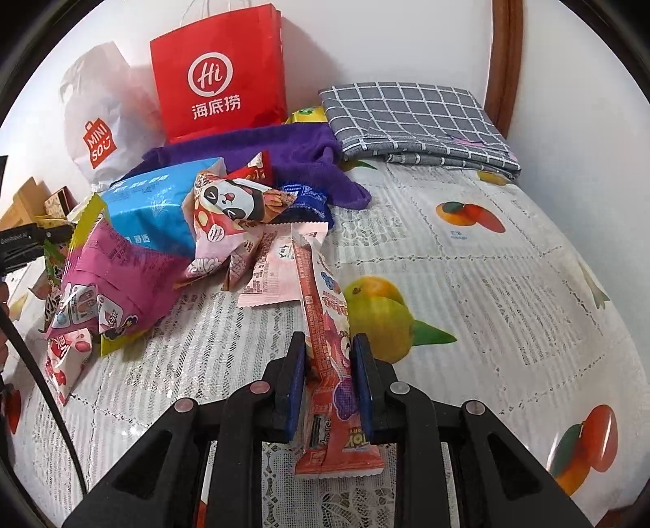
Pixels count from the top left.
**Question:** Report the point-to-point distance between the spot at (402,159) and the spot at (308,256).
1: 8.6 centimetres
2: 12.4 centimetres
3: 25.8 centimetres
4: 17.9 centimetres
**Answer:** 3: 25.8 centimetres

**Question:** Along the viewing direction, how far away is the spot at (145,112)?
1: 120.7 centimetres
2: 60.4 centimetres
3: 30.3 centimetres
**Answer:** 3: 30.3 centimetres

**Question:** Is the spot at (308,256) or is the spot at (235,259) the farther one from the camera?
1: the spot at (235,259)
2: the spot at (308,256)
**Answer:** 1: the spot at (235,259)

